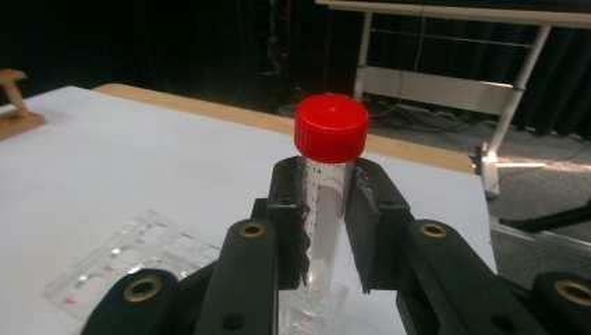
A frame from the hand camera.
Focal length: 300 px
How wide is the red cap seen at (331, 115) from the gripper's point of view in inches? Answer in a sentence.
It's about 0.6 inches across.
How far is the red cap seen at (331, 115) from where the picture was taken in inches? Tell me briefly.
Roughly 2.7 inches from the viewpoint.
